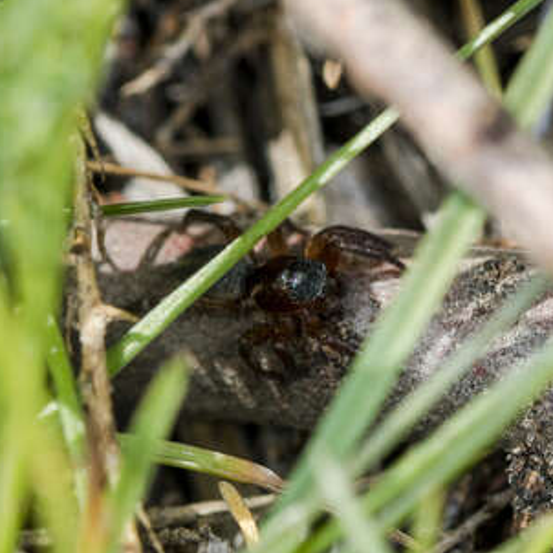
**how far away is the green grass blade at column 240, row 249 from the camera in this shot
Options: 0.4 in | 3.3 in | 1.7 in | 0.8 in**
3.3 in

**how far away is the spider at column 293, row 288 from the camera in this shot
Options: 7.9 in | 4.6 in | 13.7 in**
4.6 in

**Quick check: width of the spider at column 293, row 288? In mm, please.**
14 mm

